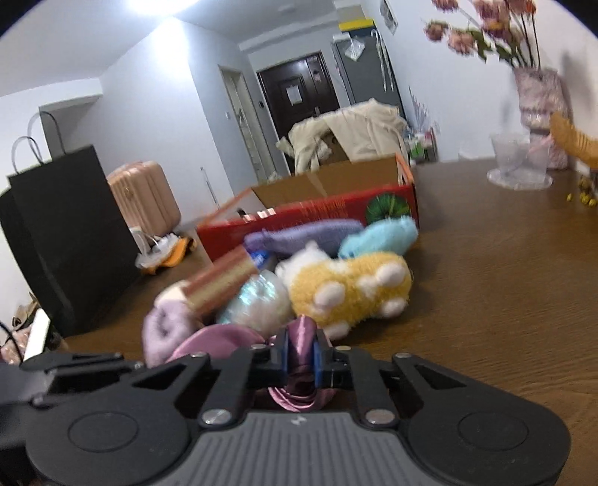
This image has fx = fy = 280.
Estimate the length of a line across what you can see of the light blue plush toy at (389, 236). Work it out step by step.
Real size ≈ 7.3 cm
Opposite edges: (345, 239), (418, 235)
Size in pixels = √((418 − 345)² + (239 − 235)²) = 73 px
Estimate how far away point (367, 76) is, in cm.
235.4
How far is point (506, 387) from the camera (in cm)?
13.3
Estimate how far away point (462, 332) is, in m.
0.187
